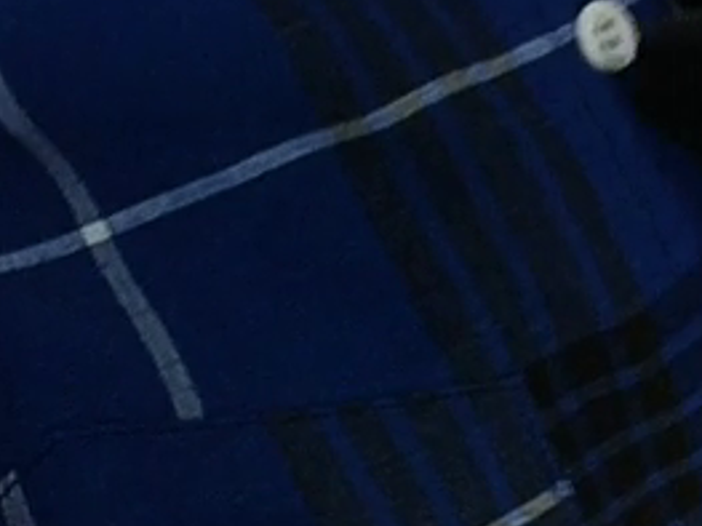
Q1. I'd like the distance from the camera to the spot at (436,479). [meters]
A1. That's 0.126 m.

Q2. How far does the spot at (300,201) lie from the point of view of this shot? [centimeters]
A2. 12.5 cm, roughly.

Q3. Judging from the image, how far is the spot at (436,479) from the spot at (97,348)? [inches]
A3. It comes to 2.0 in.

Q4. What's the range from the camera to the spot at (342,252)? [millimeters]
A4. About 126 mm from the camera.

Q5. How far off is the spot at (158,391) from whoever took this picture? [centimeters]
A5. The spot at (158,391) sits about 12.0 cm away.

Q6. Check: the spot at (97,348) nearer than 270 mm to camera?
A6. Yes

